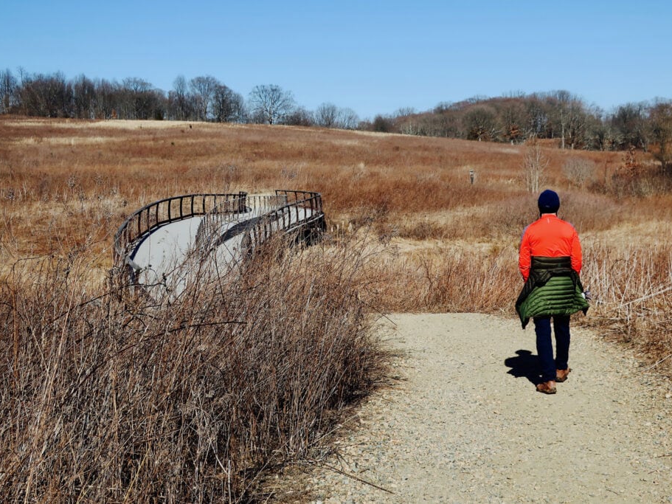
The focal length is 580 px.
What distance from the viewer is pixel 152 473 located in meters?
3.15

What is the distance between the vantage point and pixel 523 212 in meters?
26.1

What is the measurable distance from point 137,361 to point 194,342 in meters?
0.39

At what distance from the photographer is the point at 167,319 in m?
3.87

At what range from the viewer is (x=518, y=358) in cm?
679

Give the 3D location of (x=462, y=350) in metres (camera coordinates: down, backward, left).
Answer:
(1.20, -7.13, -1.54)

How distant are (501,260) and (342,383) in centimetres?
905

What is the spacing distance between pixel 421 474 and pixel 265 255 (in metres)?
2.92

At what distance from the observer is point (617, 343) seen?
283 inches

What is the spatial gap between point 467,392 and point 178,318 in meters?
3.09

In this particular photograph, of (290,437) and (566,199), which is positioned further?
(566,199)

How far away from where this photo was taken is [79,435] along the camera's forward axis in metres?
3.11

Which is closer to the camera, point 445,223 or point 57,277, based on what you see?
point 57,277

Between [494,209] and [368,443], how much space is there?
77.0 ft

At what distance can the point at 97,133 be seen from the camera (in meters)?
63.9

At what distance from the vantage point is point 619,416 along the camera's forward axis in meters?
5.17

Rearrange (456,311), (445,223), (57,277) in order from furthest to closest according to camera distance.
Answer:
(445,223) → (456,311) → (57,277)

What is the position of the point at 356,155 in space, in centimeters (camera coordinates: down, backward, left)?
(-798, -4807, -170)

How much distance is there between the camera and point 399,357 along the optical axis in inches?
267

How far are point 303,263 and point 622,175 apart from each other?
3328 cm

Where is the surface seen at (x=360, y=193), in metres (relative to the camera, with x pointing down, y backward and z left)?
(-2.93, -29.27, -1.22)

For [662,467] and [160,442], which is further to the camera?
[662,467]

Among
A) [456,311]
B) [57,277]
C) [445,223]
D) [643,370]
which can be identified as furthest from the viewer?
[445,223]
